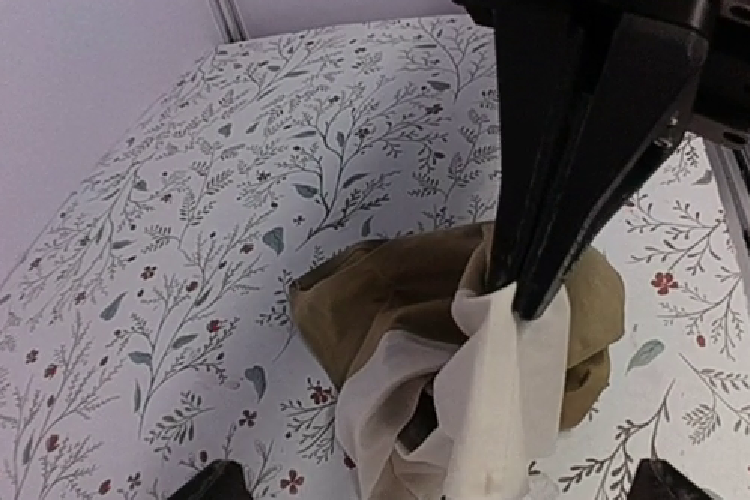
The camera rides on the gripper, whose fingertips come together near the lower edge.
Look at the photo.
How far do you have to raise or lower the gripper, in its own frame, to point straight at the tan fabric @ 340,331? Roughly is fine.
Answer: Down 10 centimeters
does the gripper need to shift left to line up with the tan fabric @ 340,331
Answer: Yes
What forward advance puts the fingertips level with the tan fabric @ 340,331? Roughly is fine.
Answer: 19 centimeters
